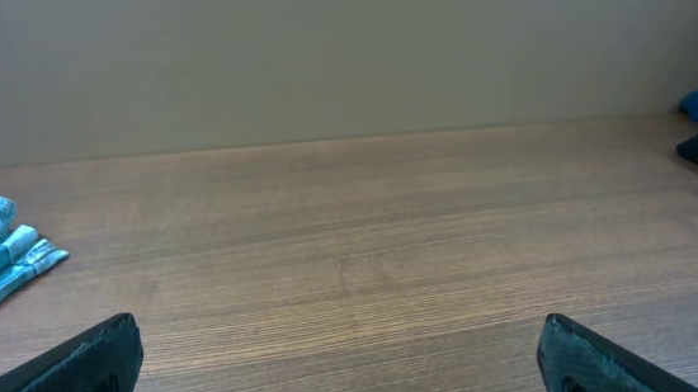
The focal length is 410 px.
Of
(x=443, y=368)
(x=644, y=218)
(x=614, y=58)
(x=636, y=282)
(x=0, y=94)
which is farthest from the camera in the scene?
(x=614, y=58)

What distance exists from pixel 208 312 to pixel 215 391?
0.238 feet

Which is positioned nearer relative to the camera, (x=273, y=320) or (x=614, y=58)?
(x=273, y=320)

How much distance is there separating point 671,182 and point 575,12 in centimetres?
27.7

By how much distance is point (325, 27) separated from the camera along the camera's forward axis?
1.769ft

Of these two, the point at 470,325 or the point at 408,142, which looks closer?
the point at 470,325

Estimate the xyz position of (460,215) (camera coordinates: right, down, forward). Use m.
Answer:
(0.121, 0.021, 0.454)

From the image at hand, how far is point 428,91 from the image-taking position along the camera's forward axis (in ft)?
2.036

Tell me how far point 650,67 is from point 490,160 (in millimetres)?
368

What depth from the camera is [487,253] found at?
0.397 m

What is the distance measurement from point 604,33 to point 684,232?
0.359 meters

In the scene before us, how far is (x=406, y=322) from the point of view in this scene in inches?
12.71

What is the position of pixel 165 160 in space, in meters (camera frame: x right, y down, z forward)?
(-0.255, -0.050, 0.567)

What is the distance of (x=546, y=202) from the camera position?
0.475 meters

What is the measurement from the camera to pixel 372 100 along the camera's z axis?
0.611m

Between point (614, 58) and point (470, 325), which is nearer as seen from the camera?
point (470, 325)

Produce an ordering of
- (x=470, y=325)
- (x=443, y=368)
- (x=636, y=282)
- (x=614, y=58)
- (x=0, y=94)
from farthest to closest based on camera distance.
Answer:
(x=614, y=58) > (x=0, y=94) > (x=636, y=282) > (x=470, y=325) > (x=443, y=368)

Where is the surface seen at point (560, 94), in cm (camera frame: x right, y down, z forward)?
(34.6, -16.7, 67.4)

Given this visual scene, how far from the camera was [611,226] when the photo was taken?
43.6 cm

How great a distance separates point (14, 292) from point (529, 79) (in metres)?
0.698

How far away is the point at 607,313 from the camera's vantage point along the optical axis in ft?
1.089

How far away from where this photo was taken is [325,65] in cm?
56.7

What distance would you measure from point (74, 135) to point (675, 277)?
70.4cm
